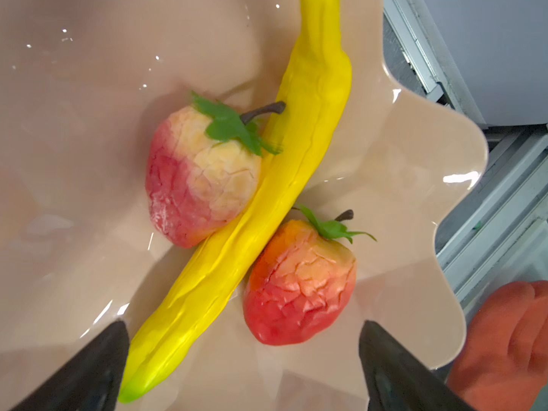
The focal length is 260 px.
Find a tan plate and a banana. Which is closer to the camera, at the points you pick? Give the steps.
Tan plate: pixel (33, 129), depth ≈ 10.1 cm
Banana: pixel (269, 192), depth ≈ 12.8 cm
Comparison: 10.1 < 12.8
Closer to the camera: tan plate
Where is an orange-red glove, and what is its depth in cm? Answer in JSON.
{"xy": [513, 345], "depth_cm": 22.3}
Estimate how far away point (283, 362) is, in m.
0.17
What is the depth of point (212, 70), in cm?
11.4
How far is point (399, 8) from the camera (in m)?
0.19
